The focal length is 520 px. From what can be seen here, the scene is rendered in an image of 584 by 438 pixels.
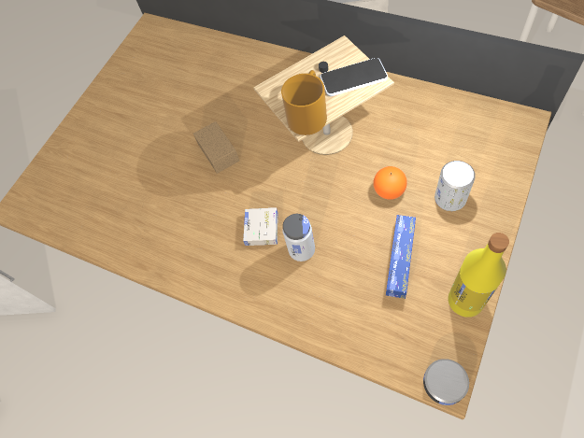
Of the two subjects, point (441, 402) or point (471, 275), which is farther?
point (441, 402)

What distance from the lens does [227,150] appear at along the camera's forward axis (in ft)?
4.289

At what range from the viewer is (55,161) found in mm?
1420

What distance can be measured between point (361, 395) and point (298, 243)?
1.016 metres

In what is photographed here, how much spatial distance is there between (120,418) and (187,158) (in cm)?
114.7

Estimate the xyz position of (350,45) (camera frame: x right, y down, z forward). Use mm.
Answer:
(141, -417, 1240)

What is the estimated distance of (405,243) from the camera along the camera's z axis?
1146 mm

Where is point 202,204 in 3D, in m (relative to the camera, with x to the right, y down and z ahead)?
(-0.226, -0.035, 1.300)

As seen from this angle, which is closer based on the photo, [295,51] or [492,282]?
[492,282]

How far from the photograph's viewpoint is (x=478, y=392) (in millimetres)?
1848

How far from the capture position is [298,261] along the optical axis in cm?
119.2

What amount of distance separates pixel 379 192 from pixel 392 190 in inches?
1.29

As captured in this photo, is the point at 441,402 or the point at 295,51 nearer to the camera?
the point at 441,402

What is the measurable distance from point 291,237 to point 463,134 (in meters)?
0.551

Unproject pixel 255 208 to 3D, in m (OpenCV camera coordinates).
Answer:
(-0.088, -0.025, 1.245)

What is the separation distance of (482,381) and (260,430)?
827 mm

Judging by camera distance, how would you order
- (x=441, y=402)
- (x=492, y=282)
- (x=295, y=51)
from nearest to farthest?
(x=492, y=282) → (x=441, y=402) → (x=295, y=51)

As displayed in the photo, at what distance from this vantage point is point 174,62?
154.5 centimetres

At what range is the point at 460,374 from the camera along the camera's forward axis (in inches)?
39.69

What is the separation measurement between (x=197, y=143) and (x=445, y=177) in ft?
2.135

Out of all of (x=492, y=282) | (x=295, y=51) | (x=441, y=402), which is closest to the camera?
(x=492, y=282)

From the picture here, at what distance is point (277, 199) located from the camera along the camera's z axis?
128.2cm

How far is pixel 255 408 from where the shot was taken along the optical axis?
1.912 metres
